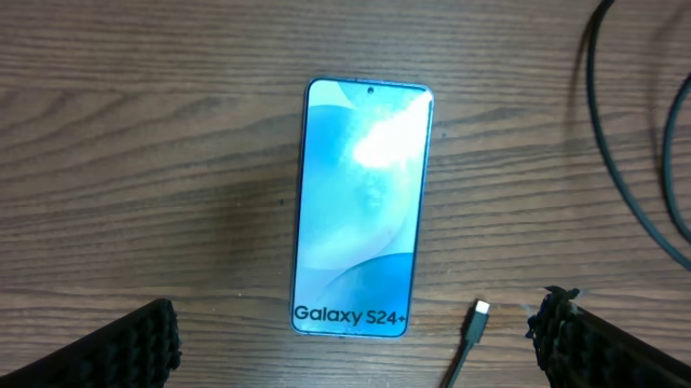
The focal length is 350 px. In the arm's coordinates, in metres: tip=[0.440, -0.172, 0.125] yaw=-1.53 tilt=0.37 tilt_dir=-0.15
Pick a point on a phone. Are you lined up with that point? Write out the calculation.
Phone: pixel (368, 116)
Spot straight below the gripper: (330, 232)
Offset right in the picture ≈ 0.022 m
Offset up in the picture ≈ 0.069 m
Picture right, in the arm's axes = (cos(yaw), sin(yaw)) = (cos(-1.53), sin(-1.53)) = (0.041, -0.999)
Picture up, in the arm's axes = (-sin(yaw), cos(yaw)) = (0.999, 0.041)
Move = offset right * picture right + offset up * picture up = 0.022 * (0.041, -0.999) + 0.069 * (0.999, 0.041) = (0.070, -0.019) m
Target = tip + move = (0.440, -0.172) + (0.070, -0.019) = (0.510, -0.191) m
Distance to move = sqrt(0.070^2 + (-0.019)^2) = 0.073 m
Lined up (within 0.02 m)? 0.073 >= 0.02, so no
